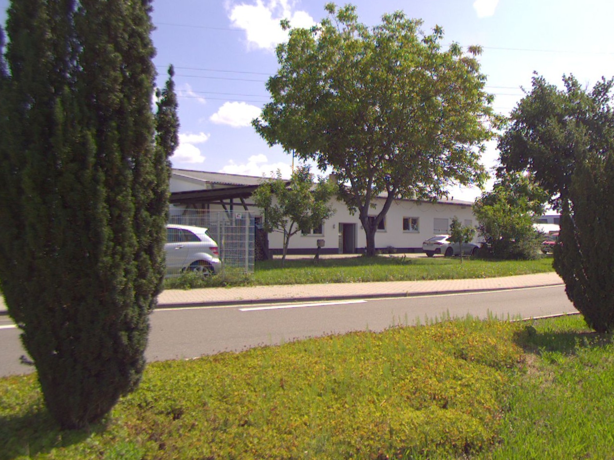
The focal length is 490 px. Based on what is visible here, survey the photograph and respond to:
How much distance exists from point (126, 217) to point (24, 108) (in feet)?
2.71

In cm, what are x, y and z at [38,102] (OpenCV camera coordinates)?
(-160, -74, 319)

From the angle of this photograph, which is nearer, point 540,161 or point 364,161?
point 364,161

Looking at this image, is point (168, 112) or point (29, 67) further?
point (168, 112)

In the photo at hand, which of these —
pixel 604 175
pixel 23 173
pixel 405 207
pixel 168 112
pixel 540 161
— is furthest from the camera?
pixel 405 207

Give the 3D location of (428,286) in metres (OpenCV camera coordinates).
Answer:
(3.35, 1.49, 13.05)

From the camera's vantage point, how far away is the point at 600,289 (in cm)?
658

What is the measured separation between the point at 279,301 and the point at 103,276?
7.68m

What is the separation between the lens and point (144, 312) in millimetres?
3573

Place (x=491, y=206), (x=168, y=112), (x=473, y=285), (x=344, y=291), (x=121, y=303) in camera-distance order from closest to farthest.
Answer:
(x=121, y=303) → (x=168, y=112) → (x=344, y=291) → (x=473, y=285) → (x=491, y=206)

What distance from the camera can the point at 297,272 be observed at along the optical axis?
1431 centimetres

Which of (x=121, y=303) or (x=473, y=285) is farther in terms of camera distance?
(x=473, y=285)

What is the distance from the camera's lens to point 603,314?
6.74 m

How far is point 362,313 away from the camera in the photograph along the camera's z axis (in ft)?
30.2

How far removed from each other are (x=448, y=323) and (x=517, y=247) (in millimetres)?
21718

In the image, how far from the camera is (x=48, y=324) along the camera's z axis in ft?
26.7

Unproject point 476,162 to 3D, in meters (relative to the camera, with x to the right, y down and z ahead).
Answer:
(7.54, -2.87, 20.90)

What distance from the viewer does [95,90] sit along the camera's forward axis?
126 inches

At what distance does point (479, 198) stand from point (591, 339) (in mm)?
25463

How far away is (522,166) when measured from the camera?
3431 cm

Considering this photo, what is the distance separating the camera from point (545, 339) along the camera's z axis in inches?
252

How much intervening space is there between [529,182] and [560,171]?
5334mm

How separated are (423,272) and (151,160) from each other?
13.3 m
